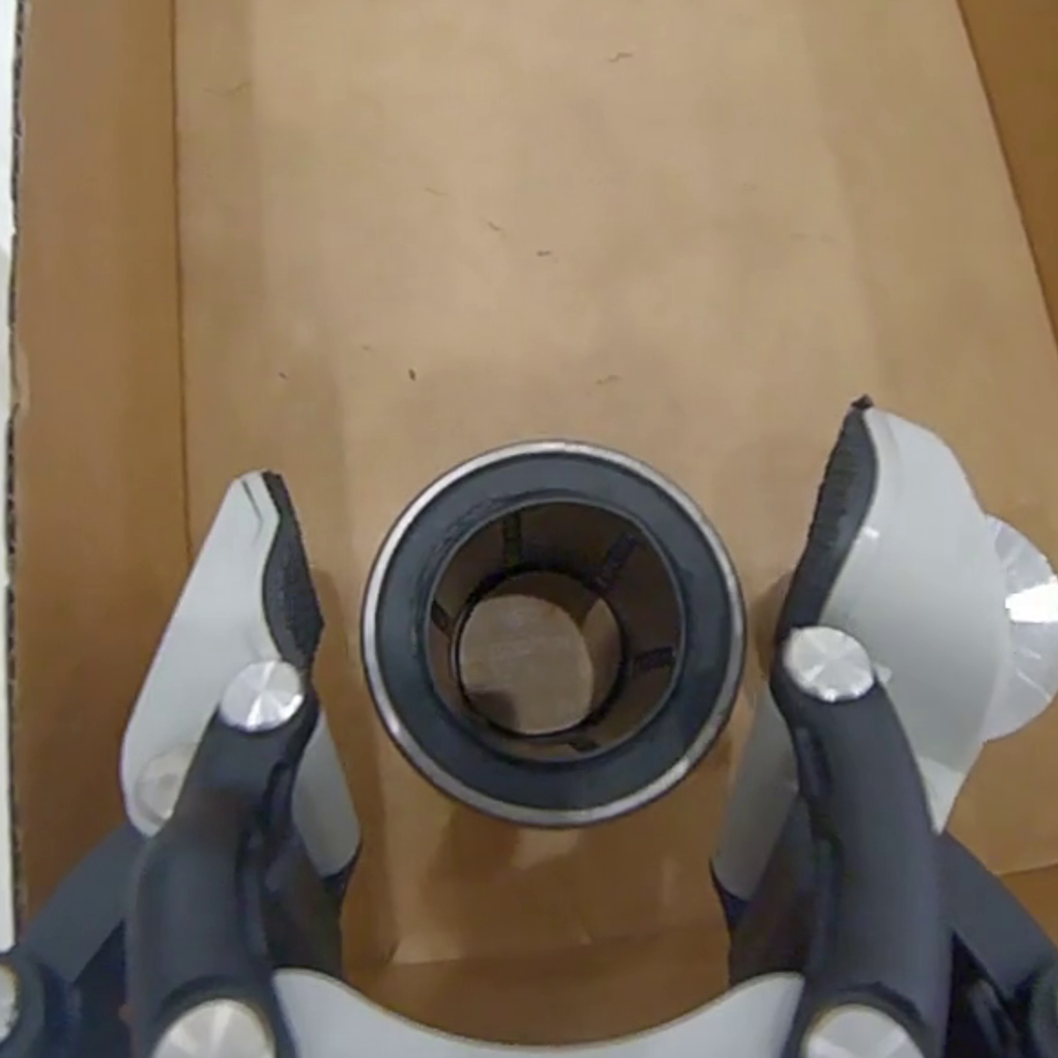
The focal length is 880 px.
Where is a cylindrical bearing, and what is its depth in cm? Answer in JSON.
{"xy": [556, 616], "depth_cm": 18.4}
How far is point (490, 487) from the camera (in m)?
0.117
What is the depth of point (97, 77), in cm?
16.2
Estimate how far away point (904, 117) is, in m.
0.215
